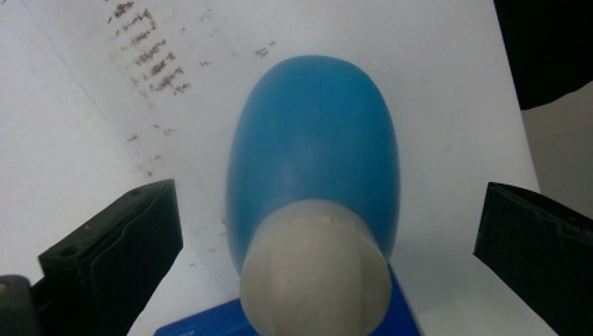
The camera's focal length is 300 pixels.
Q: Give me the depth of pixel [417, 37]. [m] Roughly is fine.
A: 0.22
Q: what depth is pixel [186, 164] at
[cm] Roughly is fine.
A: 25
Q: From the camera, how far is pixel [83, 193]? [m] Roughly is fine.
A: 0.26
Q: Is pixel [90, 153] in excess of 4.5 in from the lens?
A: yes
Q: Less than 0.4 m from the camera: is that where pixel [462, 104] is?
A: yes
